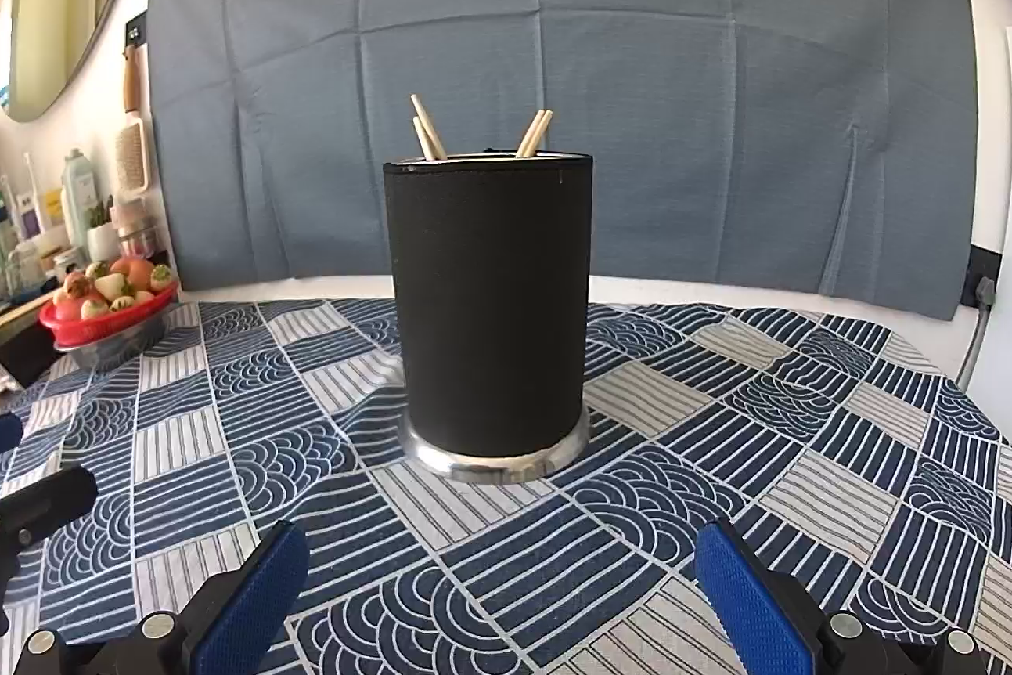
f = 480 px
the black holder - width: 9.6 centimeters.
